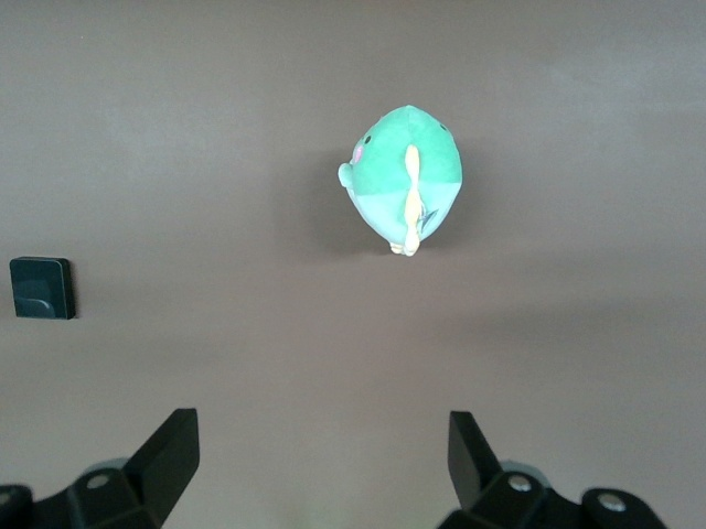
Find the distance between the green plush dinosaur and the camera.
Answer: About 14.4 inches from the camera.
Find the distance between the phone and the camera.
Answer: About 22.7 inches from the camera.
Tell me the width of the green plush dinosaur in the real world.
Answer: Maybe 4.2 inches.
